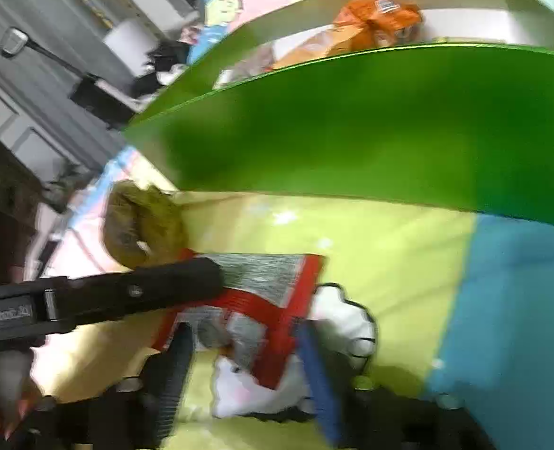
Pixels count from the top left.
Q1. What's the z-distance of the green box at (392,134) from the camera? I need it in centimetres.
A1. About 10 cm.

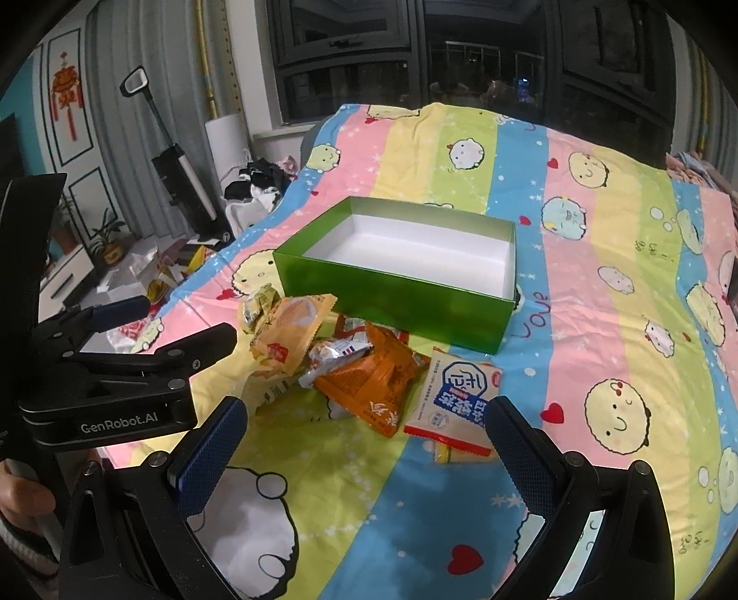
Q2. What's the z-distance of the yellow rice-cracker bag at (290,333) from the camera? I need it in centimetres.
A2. About 25 cm.

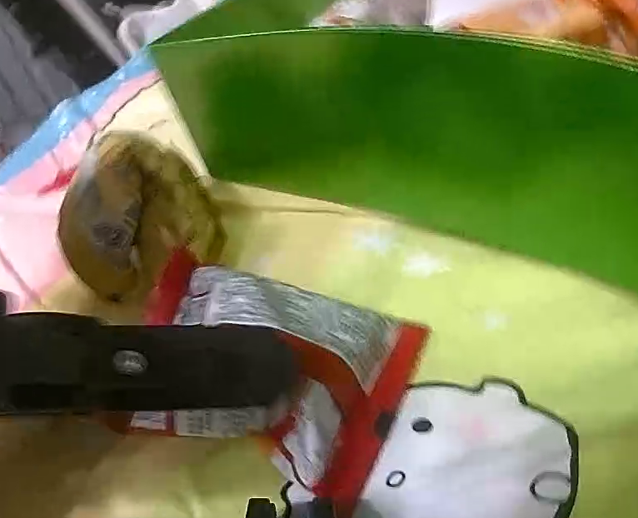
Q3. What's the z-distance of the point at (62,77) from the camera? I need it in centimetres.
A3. About 154 cm.

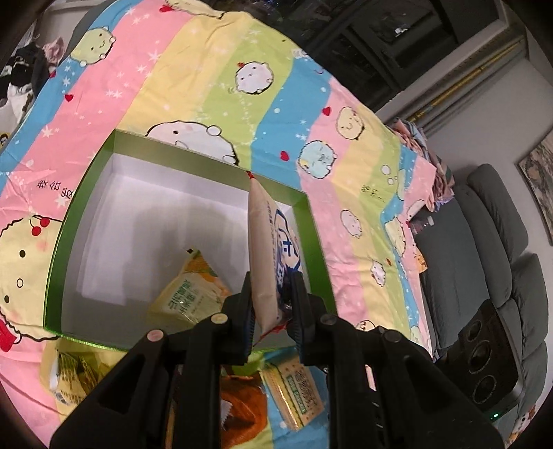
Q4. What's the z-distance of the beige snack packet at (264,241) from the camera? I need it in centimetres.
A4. About 10 cm.

